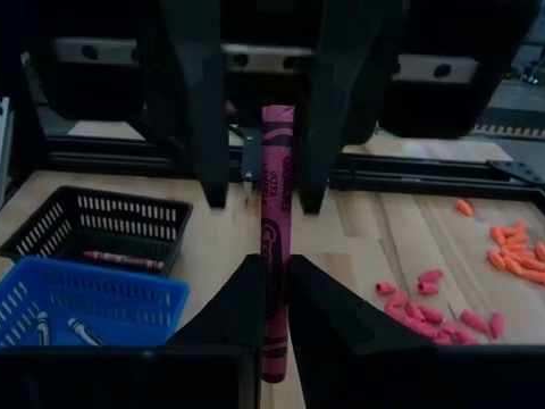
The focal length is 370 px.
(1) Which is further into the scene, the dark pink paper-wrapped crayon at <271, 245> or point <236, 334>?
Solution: The dark pink paper-wrapped crayon at <271, 245>
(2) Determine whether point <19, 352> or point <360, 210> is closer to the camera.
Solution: Point <19, 352>
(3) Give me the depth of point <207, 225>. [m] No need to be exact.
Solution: Roughly 0.45 m
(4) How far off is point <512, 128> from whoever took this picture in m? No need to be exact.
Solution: Roughly 2.88 m
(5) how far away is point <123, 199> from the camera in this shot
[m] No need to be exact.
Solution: Roughly 0.39 m
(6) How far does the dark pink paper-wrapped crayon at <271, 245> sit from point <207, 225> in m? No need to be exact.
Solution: Roughly 0.36 m
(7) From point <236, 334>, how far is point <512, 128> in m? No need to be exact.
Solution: Roughly 3.39 m
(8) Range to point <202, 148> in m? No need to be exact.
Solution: Roughly 0.09 m
